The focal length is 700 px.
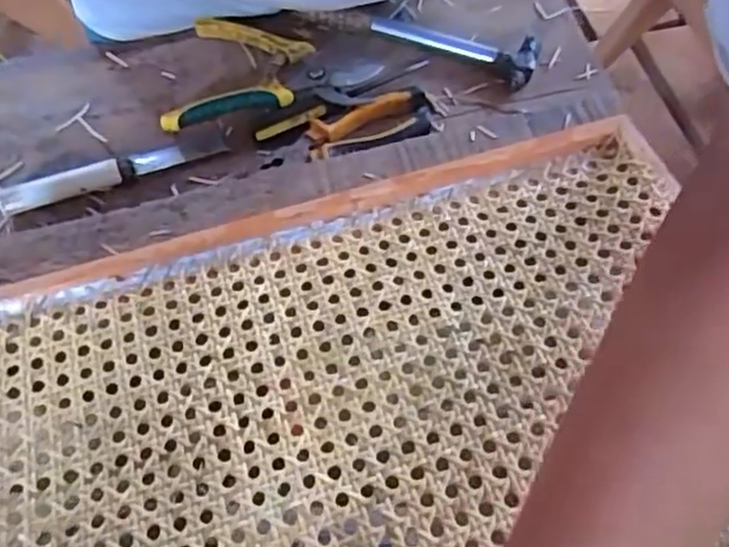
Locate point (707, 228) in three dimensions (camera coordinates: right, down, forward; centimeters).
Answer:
(11.9, -1.6, 24.3)

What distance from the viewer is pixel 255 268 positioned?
42.5 cm

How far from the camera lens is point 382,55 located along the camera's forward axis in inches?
25.24

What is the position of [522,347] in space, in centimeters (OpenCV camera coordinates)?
(8.7, 4.1, 38.3)

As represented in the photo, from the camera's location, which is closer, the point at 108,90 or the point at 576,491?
the point at 576,491

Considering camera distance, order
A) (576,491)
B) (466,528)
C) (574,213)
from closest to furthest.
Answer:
(576,491)
(466,528)
(574,213)

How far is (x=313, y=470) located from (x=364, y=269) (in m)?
0.12

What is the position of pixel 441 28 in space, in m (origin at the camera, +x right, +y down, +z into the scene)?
(0.072, -0.230, 0.654)

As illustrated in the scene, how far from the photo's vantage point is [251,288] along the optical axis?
41.7 centimetres

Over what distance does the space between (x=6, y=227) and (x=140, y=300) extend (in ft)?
0.75

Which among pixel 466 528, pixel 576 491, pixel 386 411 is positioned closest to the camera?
pixel 576 491

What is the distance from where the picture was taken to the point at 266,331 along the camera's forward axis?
400mm

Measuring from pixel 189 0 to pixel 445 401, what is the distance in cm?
44.0

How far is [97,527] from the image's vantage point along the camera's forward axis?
1.134 feet

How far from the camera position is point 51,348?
401mm

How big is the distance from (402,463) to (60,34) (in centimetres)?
153.2

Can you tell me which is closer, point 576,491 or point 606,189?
point 576,491

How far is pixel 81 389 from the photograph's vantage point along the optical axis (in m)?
0.39

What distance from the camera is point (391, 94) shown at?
1.956ft

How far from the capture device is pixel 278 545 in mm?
338

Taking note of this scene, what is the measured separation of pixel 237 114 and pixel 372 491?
37.3 cm

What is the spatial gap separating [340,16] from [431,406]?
41.7cm

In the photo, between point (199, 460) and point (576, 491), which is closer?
point (576, 491)
